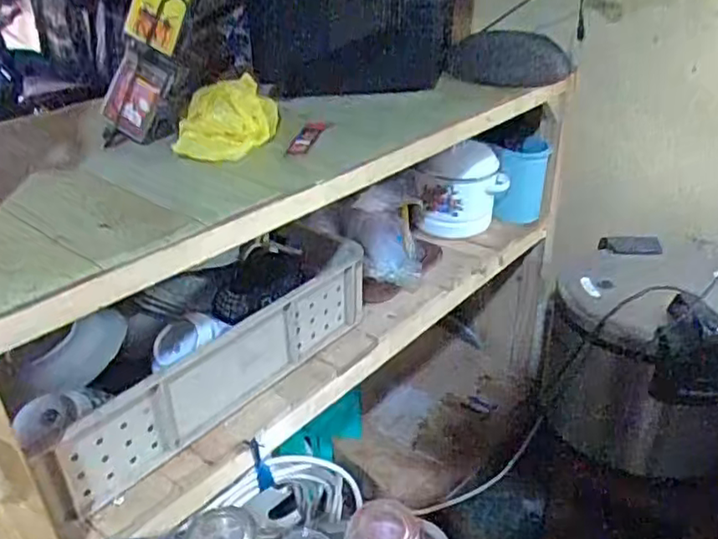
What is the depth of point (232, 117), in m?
0.846
